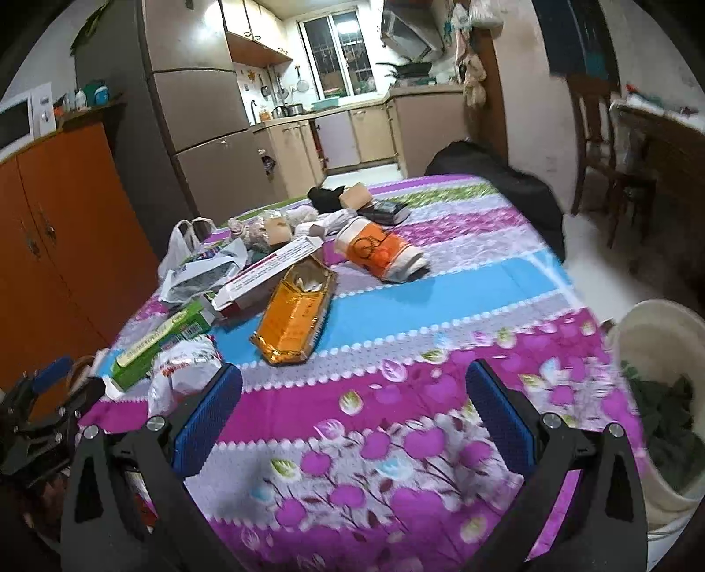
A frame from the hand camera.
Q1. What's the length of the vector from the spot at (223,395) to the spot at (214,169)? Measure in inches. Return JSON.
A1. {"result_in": 42.5}

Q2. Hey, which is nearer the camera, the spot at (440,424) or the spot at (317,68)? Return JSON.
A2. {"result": "spot at (440,424)"}

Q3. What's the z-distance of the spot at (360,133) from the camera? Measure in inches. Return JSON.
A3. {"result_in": 106.3}

